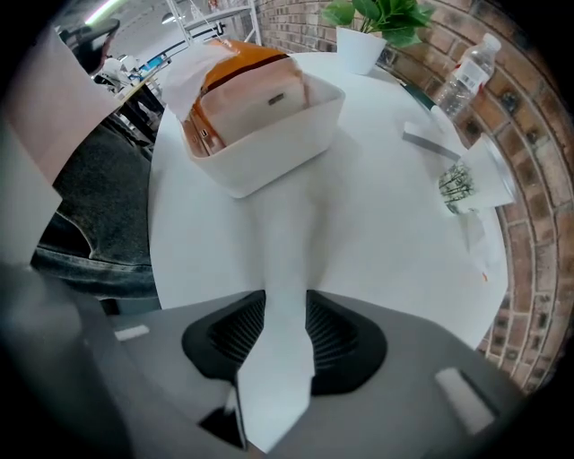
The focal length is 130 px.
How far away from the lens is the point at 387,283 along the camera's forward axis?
9.9cm

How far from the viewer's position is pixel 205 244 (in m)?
0.119

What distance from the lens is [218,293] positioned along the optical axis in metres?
0.110

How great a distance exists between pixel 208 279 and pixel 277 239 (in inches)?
2.98

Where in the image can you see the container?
(269,166)

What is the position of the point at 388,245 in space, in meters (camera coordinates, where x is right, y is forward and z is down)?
(0.091, 0.104, 0.016)

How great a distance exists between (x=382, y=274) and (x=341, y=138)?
14.3 cm

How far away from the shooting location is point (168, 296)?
11.1cm

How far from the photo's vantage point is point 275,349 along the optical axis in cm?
10.0

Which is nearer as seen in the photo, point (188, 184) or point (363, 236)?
point (363, 236)

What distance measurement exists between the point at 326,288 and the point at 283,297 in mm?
36

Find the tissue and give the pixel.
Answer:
(260,109)

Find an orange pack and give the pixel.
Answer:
(238, 63)

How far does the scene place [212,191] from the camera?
0.128 m

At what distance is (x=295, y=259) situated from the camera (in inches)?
4.40

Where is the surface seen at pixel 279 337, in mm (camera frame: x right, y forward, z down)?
(-7, 101, 99)

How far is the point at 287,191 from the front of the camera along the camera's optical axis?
123mm

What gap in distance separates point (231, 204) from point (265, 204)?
3.4cm
